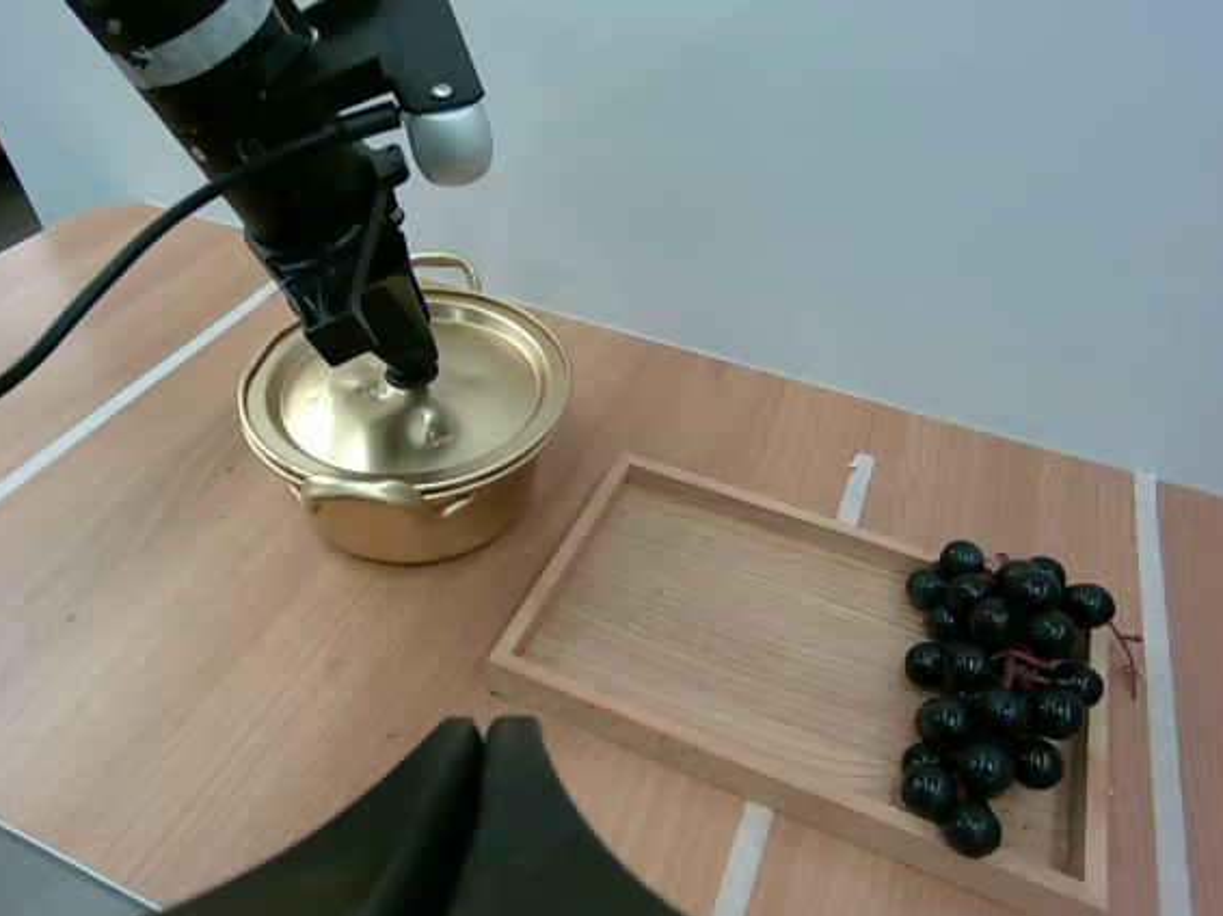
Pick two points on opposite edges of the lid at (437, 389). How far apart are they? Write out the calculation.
Physical size ~ 16.5 cm
Endpoints: (252, 441), (564, 354)
Apparent size = sqrt((564 - 252)**2 + (441 - 354)**2) = 324 px
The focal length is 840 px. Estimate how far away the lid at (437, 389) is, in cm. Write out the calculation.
Distance = focal length * physical size / apparent size = 840 * 16.5 / 324 = 42.8 cm
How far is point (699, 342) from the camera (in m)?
0.586
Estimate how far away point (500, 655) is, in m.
0.378
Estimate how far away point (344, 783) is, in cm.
35.8
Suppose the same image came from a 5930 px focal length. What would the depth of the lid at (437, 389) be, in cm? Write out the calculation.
Distance = focal length * physical size / apparent size = 5930 * 16.5 / 324 = 302.0 cm
